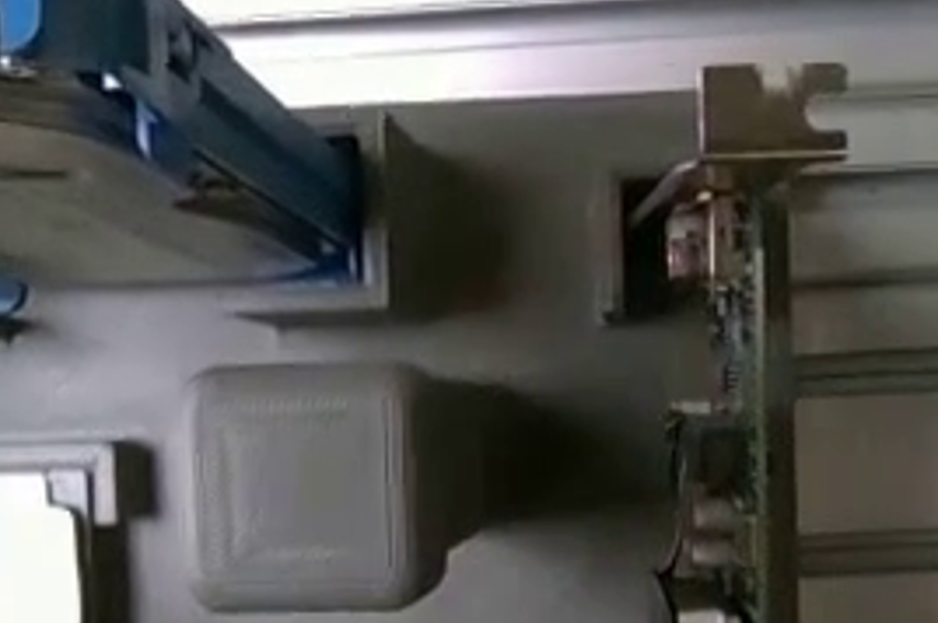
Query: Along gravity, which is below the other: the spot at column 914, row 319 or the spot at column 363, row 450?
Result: spot at column 914, row 319
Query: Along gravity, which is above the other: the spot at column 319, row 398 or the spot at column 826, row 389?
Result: spot at column 319, row 398
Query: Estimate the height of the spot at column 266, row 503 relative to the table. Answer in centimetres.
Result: 14.8
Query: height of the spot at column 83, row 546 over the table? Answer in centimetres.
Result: 2.0
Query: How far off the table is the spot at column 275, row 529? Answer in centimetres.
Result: 14.8
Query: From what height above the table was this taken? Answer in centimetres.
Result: 30.5
